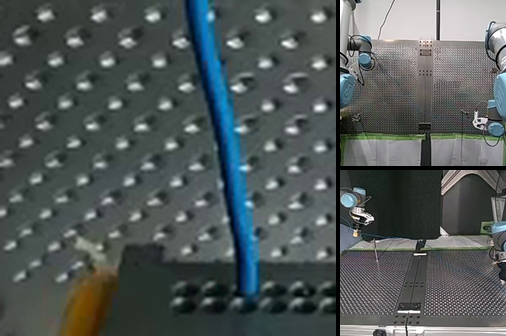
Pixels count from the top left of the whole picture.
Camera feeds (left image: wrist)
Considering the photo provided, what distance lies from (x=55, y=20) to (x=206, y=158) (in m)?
0.084

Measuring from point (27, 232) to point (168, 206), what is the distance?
6.9 centimetres

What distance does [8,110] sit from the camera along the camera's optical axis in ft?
1.284

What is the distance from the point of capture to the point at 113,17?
35.4cm

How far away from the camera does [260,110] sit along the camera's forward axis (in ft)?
1.215

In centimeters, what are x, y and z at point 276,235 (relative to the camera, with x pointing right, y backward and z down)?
(4.7, -41.3, 2.9)

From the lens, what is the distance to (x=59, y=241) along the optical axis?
17.27 inches

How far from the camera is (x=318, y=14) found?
1.121ft

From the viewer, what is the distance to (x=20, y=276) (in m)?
0.460

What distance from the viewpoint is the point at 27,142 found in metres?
0.404

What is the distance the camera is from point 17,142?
40.2cm

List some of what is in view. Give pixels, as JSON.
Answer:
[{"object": "thin blue cable", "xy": [209, 55]}, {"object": "black perforated block connector", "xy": [270, 327]}]

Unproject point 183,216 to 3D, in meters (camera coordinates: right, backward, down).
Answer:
(0.007, -0.418, 0.021)
